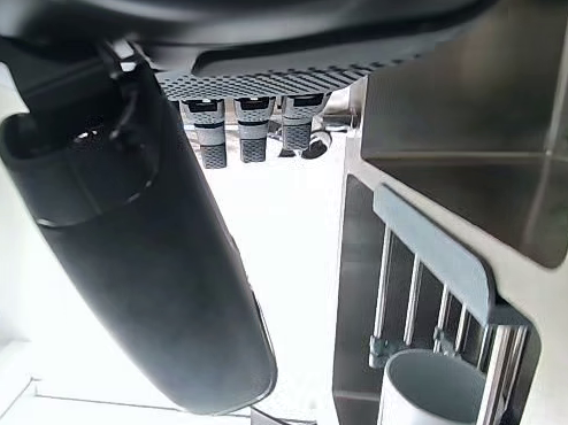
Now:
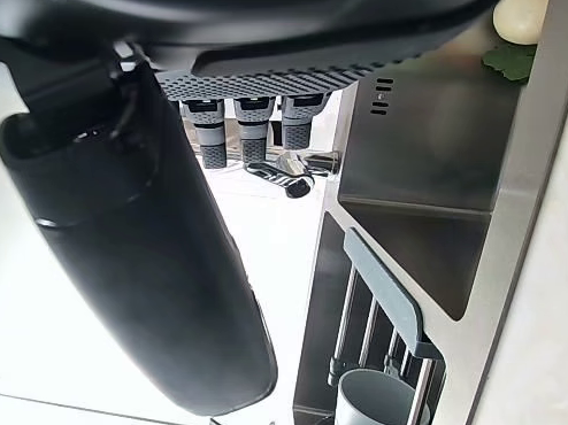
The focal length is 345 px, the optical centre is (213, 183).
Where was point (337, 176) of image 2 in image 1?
[358, 131]
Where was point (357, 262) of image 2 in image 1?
[393, 223]
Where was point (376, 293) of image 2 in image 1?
[422, 256]
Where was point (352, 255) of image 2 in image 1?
[386, 216]
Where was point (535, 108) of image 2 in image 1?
out of view
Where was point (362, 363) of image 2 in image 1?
[408, 340]
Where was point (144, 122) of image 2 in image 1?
on the gripper
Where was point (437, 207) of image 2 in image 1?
[482, 153]
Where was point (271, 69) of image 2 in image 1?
on the gripper
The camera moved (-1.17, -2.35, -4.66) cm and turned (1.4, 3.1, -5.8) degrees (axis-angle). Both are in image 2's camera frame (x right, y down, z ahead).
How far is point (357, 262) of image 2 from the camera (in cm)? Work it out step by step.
In image 1: (393, 223)
Lens distortion: small
Without the rotation = (393, 223) rotated by (-1.4, -3.1, 5.8) degrees = (365, 247)
Disparity in y = 247 - 262 = -15 px
Pixels from centre = 247 - 183 = 64 px
Depth = (focal length * move down - pixels from centre * move ahead) / disparity = (345 * (-2.35) - 64 * (-4.66)) / (-15) = (-810.75 - (-298.24)) / (-15) = -512.51 / (-15) = 34.2 cm
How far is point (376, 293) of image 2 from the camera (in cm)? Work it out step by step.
In image 1: (422, 256)
Lens distortion: small
Without the rotation = (422, 256) rotated by (-1.4, -3.1, 5.8) degrees = (390, 282)
Disparity in x = 390 - 376 = 14 px
Pixels from centre = 390 - 213 = 177 px
Depth = (focal length * move right - pixels from centre * move ahead) / disparity = (345 * (-1.17) - 177 * (-4.66)) / 14 = (-403.65 - (-824.82)) / 14 = 421.17 / 14 = 30.1 cm
